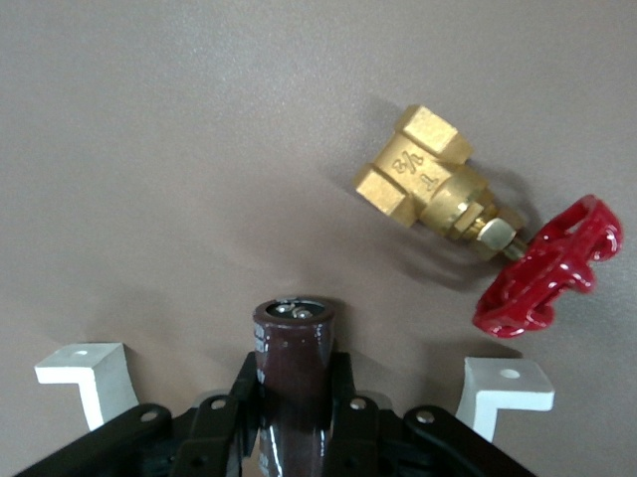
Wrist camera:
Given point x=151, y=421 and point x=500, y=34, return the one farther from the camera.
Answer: point x=500, y=34
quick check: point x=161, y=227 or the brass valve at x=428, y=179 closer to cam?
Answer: the brass valve at x=428, y=179
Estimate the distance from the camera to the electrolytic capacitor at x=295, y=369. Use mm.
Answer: 131 mm
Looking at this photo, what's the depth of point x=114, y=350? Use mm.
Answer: 170 mm
